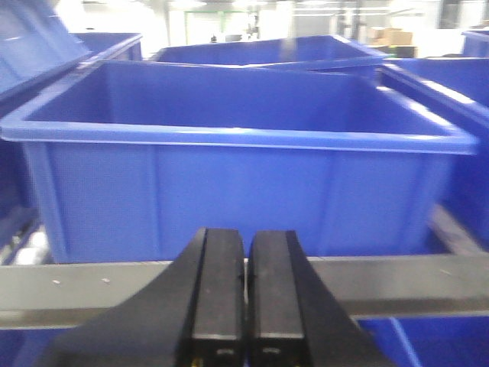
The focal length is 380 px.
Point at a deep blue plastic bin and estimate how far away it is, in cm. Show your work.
Location: (316, 53)
Edges: (160, 50), (384, 53)
Apparent span = sqrt((384 - 160)^2 + (53 - 50)^2) = 224 px
Real span: about 54.8 cm
Distance = focal length * real span / apparent span = 380 * 54.8 / 224 = 93.0 cm
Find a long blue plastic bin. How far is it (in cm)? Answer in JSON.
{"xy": [462, 103], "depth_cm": 49.9}
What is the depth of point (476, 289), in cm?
48.4
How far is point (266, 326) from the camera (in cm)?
7.9
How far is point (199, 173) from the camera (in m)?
0.396
